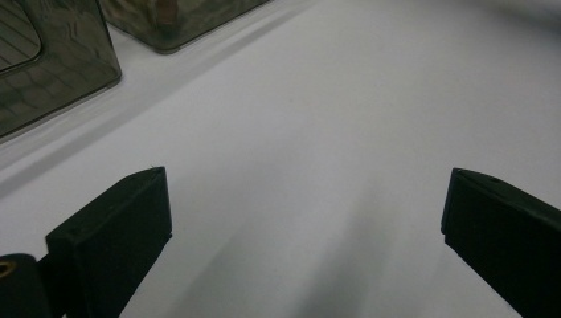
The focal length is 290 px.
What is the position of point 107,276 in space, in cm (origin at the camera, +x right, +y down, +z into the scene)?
(-3.8, 2.6, 6.2)

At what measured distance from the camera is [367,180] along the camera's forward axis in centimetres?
15.8

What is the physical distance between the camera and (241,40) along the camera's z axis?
0.23m

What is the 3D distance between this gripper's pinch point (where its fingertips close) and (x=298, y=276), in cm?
4.3

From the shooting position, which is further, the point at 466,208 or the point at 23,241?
the point at 23,241

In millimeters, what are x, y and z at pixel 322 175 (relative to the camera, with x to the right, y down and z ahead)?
(23, 9, 156)

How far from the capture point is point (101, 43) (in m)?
0.16

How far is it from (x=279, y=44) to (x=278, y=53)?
14 mm

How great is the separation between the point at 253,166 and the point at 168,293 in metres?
0.07

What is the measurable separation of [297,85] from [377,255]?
0.12 m

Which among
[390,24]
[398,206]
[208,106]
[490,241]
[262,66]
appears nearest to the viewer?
[490,241]

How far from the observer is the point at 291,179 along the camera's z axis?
6.00 inches

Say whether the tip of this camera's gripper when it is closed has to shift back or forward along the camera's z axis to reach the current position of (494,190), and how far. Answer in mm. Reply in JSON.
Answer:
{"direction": "back", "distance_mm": 43}

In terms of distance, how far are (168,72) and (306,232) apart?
0.14 metres

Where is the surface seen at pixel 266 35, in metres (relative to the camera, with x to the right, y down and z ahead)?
(-0.012, -0.103, 0.237)

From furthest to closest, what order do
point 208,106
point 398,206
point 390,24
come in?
point 390,24 → point 208,106 → point 398,206

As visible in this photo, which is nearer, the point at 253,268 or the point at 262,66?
the point at 253,268

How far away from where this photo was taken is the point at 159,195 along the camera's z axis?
0.08 m

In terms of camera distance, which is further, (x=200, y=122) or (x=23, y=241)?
(x=200, y=122)

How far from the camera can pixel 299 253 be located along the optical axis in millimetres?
129

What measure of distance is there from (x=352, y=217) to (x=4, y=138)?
17.9 centimetres

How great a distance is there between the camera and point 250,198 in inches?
5.62

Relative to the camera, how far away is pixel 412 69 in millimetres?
233

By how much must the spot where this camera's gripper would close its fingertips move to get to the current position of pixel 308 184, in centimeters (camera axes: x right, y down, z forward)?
(0.5, 0.6, 3.8)

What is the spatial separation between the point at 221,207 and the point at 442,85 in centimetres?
19.6

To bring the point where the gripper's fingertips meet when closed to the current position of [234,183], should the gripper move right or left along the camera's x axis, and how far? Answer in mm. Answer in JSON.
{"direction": "left", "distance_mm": 33}

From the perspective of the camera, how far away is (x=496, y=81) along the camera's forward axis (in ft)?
0.78
